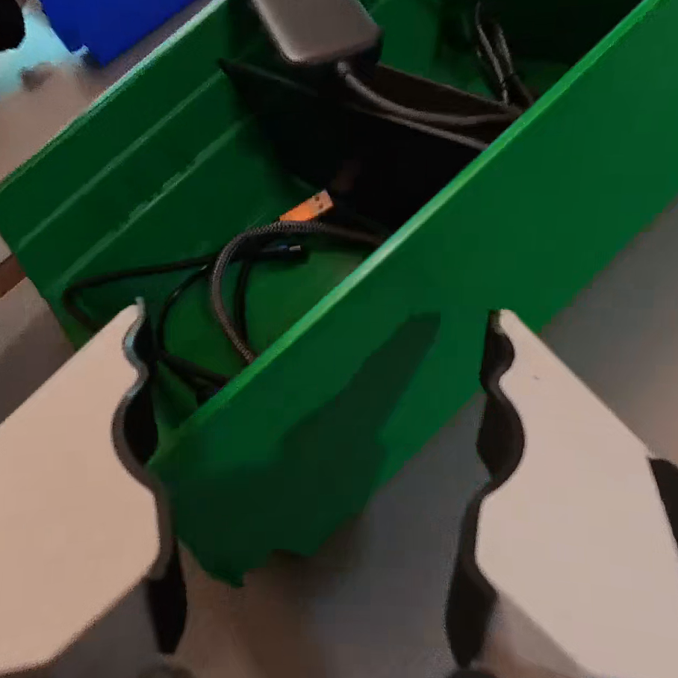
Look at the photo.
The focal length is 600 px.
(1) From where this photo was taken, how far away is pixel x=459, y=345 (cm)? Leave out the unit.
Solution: 19.7
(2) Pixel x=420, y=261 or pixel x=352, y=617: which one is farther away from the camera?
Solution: pixel x=352, y=617
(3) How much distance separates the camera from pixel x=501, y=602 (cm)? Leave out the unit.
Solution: 6.8
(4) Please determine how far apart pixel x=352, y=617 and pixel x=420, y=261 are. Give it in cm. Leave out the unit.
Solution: 12.3
